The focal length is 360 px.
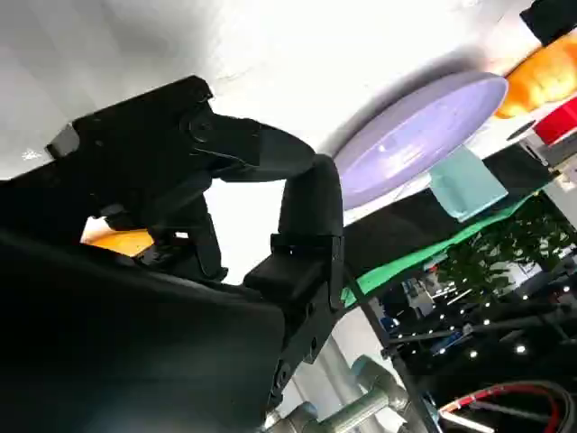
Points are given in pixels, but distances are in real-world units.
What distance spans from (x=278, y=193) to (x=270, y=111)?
0.436ft

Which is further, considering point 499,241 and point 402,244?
point 499,241

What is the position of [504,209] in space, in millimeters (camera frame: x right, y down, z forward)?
(618, -29, 1004)

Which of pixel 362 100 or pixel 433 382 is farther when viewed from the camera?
pixel 433 382

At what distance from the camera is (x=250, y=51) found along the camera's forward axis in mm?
157

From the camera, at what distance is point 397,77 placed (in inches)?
9.66

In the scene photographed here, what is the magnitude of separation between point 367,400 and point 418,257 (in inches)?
24.71

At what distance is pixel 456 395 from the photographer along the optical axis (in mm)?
5180

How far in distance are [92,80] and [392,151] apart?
0.988ft

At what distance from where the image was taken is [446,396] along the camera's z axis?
5221mm

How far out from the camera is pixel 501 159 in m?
1.039

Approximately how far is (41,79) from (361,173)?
305 mm

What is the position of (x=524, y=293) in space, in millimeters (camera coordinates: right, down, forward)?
(3251, 1022, 4829)

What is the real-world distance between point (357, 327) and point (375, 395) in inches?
14.59

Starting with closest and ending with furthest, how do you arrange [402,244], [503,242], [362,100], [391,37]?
[391,37]
[362,100]
[402,244]
[503,242]

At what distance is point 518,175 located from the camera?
1027 millimetres

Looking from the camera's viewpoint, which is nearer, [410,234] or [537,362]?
[410,234]

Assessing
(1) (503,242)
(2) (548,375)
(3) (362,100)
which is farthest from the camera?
(2) (548,375)

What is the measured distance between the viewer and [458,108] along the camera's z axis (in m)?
0.344

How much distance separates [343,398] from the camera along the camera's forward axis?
1.587m

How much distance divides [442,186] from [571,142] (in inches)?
65.04

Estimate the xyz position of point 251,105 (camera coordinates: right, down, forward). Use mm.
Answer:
(-21, -63, 194)

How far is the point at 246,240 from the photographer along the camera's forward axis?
1.393 ft
